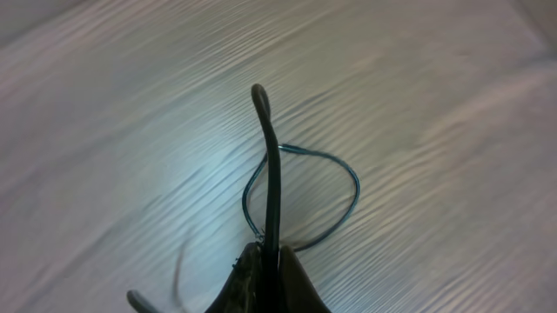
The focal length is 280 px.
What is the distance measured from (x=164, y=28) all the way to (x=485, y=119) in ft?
1.43

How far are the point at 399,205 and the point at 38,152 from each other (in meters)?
0.43

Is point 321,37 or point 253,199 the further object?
point 321,37

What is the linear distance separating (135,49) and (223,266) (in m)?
0.28

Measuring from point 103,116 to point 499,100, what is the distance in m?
0.51

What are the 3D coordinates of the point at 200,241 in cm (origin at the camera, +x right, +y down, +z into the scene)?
(-8.7, 9.9, 32.3)

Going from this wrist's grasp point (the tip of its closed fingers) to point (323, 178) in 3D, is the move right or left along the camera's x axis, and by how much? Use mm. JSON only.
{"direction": "right", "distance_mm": 58}

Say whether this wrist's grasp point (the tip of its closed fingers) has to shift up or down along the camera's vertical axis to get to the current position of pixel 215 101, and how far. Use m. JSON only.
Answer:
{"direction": "up", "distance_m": 0.101}

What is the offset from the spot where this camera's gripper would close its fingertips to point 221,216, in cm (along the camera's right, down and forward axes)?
(-6.3, 3.6, 23.4)

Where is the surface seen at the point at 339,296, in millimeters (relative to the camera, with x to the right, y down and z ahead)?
(74, 165, 327)

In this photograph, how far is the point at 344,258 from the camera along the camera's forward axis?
1.095 ft

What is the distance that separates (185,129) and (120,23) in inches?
6.36

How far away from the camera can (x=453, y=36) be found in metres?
0.39

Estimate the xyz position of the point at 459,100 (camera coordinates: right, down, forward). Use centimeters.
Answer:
(24.5, -7.3, 37.5)

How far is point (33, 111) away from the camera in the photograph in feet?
1.07

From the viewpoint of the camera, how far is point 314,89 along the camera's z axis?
0.36 meters

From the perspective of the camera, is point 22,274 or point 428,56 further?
point 428,56

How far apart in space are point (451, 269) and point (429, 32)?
0.31 meters

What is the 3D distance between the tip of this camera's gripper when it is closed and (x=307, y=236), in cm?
25.0

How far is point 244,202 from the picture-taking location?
33.2 centimetres

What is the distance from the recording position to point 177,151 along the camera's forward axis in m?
0.34

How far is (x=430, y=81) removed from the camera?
1.233ft

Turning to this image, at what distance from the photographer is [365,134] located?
0.36 metres

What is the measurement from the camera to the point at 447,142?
0.37 m

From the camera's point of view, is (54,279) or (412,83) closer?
(54,279)
